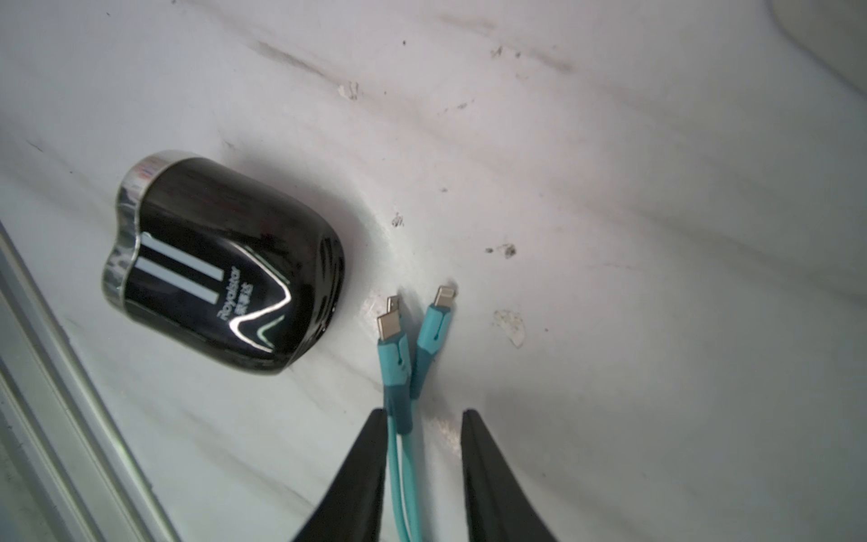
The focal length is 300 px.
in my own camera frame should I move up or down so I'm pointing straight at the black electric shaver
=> up
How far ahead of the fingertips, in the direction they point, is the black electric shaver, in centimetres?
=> 1.2
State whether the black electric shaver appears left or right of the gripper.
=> left
